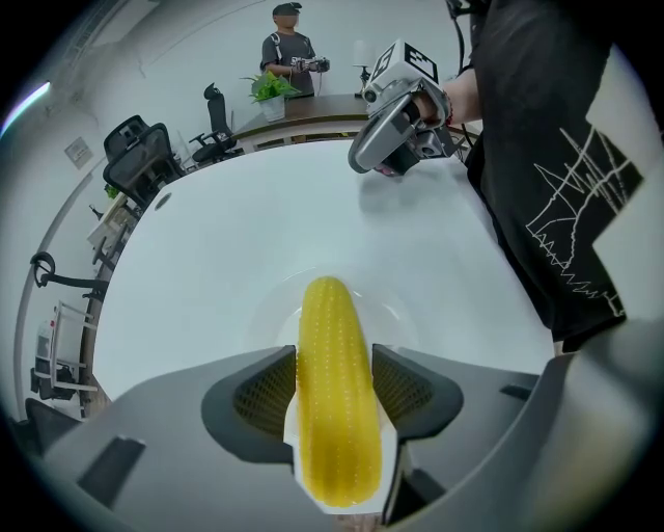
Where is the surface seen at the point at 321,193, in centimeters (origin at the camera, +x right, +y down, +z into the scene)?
(-2.1, -11.4, 22.9)

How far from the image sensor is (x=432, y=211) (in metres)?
0.206

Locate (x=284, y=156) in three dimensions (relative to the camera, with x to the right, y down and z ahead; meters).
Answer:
(-0.112, -0.250, 0.301)

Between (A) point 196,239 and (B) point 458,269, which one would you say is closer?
(B) point 458,269

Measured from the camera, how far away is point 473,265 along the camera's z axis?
6.42 inches

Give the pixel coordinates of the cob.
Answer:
(334, 386)

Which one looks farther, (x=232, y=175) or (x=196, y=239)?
(x=232, y=175)

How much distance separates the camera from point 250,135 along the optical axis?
1.661 ft

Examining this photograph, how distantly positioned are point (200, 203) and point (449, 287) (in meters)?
0.439

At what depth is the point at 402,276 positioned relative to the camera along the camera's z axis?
160 mm

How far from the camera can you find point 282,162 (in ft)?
0.942

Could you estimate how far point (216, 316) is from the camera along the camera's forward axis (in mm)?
147

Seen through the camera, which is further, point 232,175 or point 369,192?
point 232,175

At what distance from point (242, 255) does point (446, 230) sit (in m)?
0.276

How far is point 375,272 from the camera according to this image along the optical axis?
164 mm

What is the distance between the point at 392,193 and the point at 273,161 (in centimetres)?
26.3

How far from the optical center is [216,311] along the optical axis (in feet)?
0.491

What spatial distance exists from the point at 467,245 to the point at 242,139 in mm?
864

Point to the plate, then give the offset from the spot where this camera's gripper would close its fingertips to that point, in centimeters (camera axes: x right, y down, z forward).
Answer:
(404, 313), offset (5.9, -0.9, 3.1)
